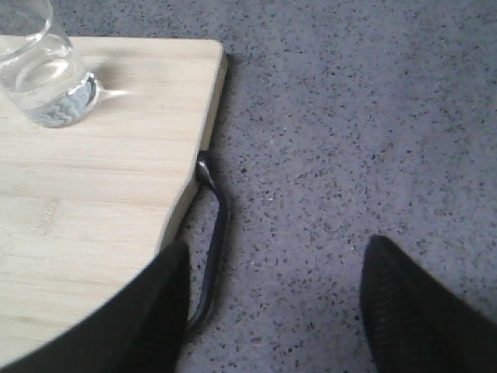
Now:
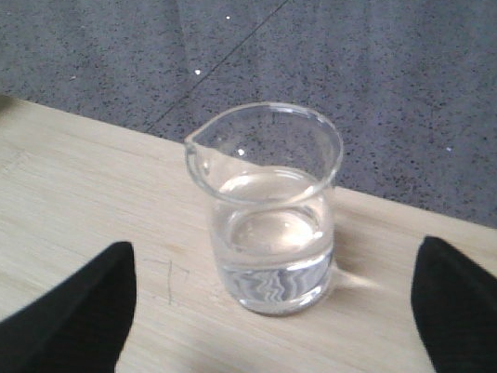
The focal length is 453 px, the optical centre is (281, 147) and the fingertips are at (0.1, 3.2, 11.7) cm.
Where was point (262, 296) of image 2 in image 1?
[53, 115]
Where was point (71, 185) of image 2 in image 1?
out of view
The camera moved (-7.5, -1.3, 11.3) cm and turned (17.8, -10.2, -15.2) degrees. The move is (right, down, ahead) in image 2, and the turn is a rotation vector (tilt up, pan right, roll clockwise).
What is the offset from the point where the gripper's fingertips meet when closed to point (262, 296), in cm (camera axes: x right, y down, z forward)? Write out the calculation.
In image 1: (53, 115)
Lens distortion: small
With the camera's turn undone = (53, 115) rotated by (-17.8, 10.2, 15.2) degrees = (142, 208)
Shift in x = 142 − 262 = -120 px
Pixels from centre = 142 − 281 = -139 px
Depth = (focal length × move right − pixels from centre × move ahead) / shift = (453 × (-7.5) − (-139) × 11.3) / (-120) = (-3397.5 − (-1570.7)) / (-120) = -1826.8 / (-120) = 15.2 cm
Right of the camera = (x − centre x) × depth / focal length = (262 − 281) × 15.2 / 453 = -0.6 cm
Down from the camera = (y − centre y) × depth / focal length = (296 − 147) × 15.2 / 453 = 5.0 cm
Offset = (right, down, depth) − fingertips = (-0.6, 5.0, 15.2) − (0.1, 3.2, 11.7) = (-0.7, 1.8, 3.5) cm
Between the fingers? no
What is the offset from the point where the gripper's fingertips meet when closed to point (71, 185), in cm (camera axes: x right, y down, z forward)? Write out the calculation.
In image 1: out of view, so can't triangulate
Depth ≈ 21.7 cm
Right of the camera ≈ -9.9 cm
Down from the camera ≈ 1.8 cm
Offset = (right, down, depth) − fingertips = (-9.9, 1.8, 21.7) − (0.1, 3.2, 11.7) = (-10.0, -1.4, 10.0) cm
Between the fingers? no
